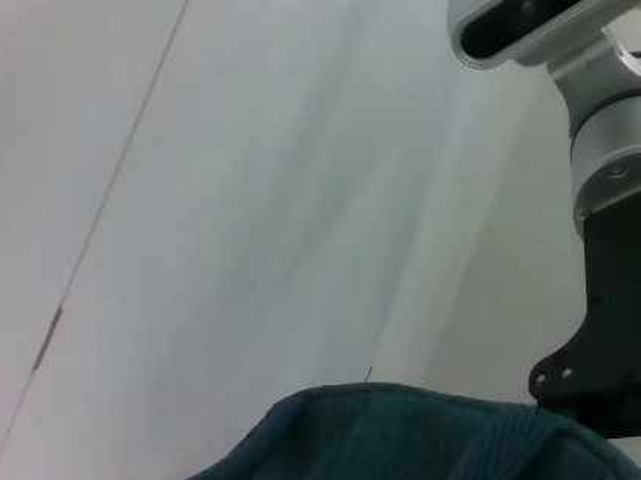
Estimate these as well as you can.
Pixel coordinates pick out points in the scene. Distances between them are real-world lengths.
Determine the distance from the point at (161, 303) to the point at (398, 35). 42.3 centimeters
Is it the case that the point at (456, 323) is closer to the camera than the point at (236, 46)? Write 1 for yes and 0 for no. 0
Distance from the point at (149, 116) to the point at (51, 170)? 9.4 centimeters
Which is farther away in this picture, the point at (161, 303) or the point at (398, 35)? the point at (398, 35)
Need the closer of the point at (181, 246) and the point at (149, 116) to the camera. the point at (149, 116)
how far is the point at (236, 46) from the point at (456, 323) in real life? 105.5 centimeters
